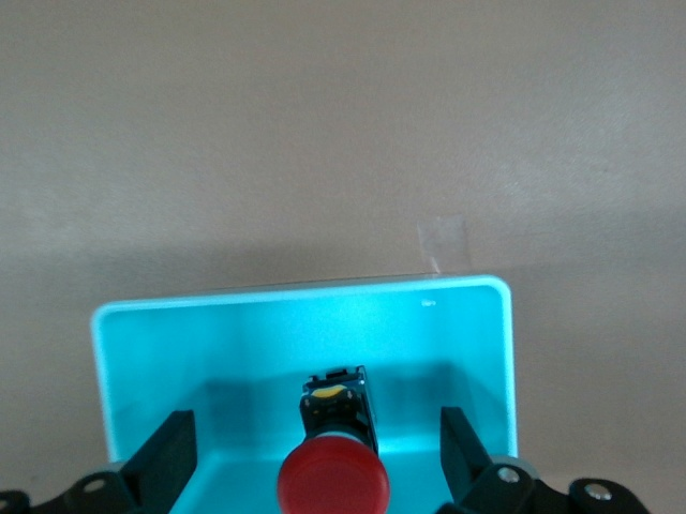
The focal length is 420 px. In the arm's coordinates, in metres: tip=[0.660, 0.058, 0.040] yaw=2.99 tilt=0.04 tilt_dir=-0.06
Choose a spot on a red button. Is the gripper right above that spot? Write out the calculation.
Red button: pixel (333, 475)
Spot straight below the gripper: (320, 418)
Gap right in the image ≈ 0.008 m
Gap up in the image ≈ -0.006 m
Image right, in the arm's axes = (cos(yaw), sin(yaw)) = (cos(2.99), sin(2.99)) = (-0.989, 0.151)
Image up, in the arm's axes = (-sin(yaw), cos(yaw)) = (-0.151, -0.989)
Move = gap right × image right + gap up × image up = 0.008 × (-0.989, 0.151) + (-0.006) × (-0.151, -0.989) = (-0.007, 0.007) m
New position = tip + move = (0.660, 0.058) + (-0.007, 0.007) = (0.653, 0.065) m
Length of the move = √((-0.007)² + 0.007²) = 0.010 m
Lined up (within 0.02 m)? 0.010 < 0.02, so yes
